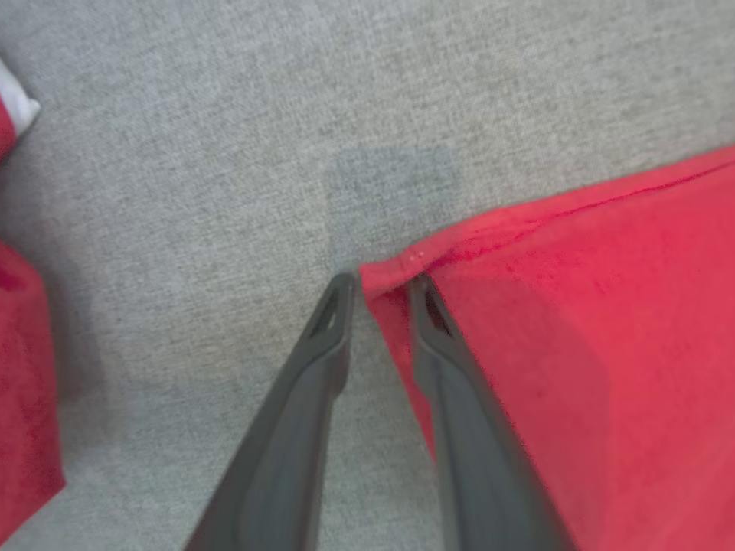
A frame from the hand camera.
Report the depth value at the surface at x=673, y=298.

I'd estimate 3.6in.

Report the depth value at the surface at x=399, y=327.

I'd estimate 4.0in.

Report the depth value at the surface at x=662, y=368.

I'd estimate 3.7in.

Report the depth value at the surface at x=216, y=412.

I'd estimate 4.5in.

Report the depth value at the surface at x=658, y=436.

I'd estimate 3.8in.

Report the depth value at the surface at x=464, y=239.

I'd estimate 3.7in.

